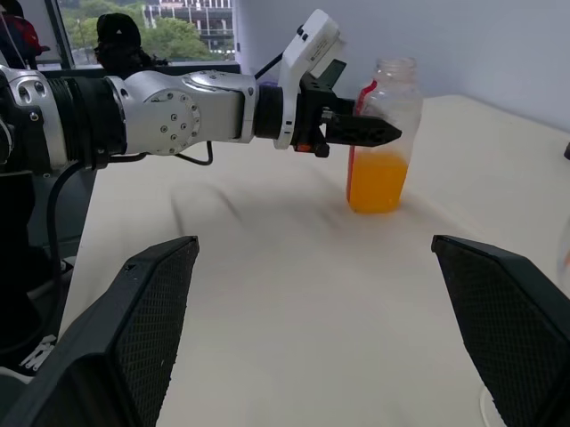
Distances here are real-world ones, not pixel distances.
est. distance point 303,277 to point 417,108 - 195 millimeters
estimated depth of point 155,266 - 75 millimeters
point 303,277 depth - 301 millimeters
